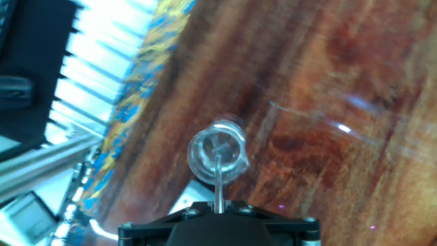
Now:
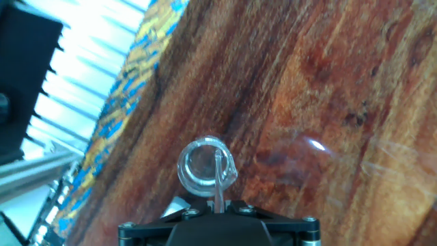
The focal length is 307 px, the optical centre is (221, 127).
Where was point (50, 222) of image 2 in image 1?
[76, 201]
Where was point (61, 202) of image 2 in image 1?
[84, 183]
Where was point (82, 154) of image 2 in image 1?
[101, 138]
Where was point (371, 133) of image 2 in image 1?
[398, 118]
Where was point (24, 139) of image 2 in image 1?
[48, 123]
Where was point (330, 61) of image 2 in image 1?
[359, 41]
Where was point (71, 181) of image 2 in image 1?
[92, 163]
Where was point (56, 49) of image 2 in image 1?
[72, 32]
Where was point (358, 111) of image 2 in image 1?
[386, 94]
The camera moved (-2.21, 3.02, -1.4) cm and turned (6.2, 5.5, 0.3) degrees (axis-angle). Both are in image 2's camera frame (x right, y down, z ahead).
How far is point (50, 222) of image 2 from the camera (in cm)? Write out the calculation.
Same point in image 1: (76, 201)
Lens distortion: small
With the camera's turn undone = (76, 201) rotated by (-6.2, -5.5, -0.3) degrees = (33, 243)
Shift in y = 243 - 222 = 21 px
Pixels from centre = 243 - 127 = 116 px
Depth = (focal length * move down - pixels from centre * move ahead) / shift = (307 * 3.02 - 116 * (-1.4)) / 21 = (927.14 - (-162.4)) / 21 = 1089.54 / 21 = 51.9 cm
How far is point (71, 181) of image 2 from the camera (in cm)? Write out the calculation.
Same point in image 1: (92, 163)
Lens distortion: small
With the camera's turn undone = (92, 163) rotated by (-6.2, -5.5, -0.3) degrees = (53, 201)
Shift in y = 201 - 181 = 20 px
Pixels from centre = 201 - 127 = 74 px
Depth = (focal length * move down - pixels from centre * move ahead) / shift = (307 * 3.02 - 74 * (-1.4)) / 20 = (927.14 - (-103.6)) / 20 = 1030.74 / 20 = 51.5 cm
